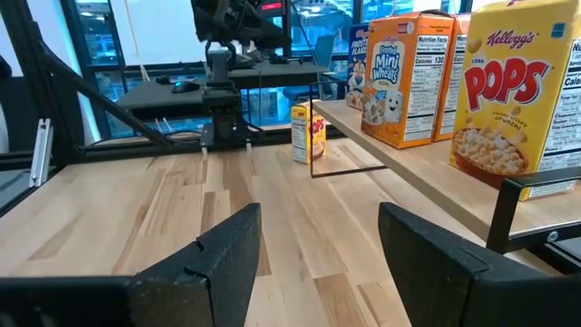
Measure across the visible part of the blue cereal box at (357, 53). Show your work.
Real size ≈ 11.9 cm
Endpoints: (354, 107), (359, 24)
Size in pixels = √((359 − 354)² + (107 − 24)²) = 83 px
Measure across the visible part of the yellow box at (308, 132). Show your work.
Real size ≈ 12.9 cm
Endpoints: (308, 103), (308, 163)
Size in pixels = 163 − 103 = 60 px
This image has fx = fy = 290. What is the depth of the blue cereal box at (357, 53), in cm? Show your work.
Distance from the camera = focal length × real size / size in pixels = 290 × 11.9 / 83 = 41.6 cm
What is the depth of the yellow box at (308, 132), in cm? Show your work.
Distance from the camera = focal length × real size / size in pixels = 290 × 12.9 / 60 = 62.4 cm
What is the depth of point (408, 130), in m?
0.29
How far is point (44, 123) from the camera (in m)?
0.62
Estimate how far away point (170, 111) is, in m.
1.04
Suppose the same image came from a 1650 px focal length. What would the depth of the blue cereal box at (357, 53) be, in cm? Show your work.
Distance from the camera = focal length × real size / size in pixels = 1650 × 11.9 / 83 = 236.6 cm
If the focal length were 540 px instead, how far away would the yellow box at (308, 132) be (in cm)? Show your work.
Distance from the camera = focal length × real size / size in pixels = 540 × 12.9 / 60 = 116.1 cm
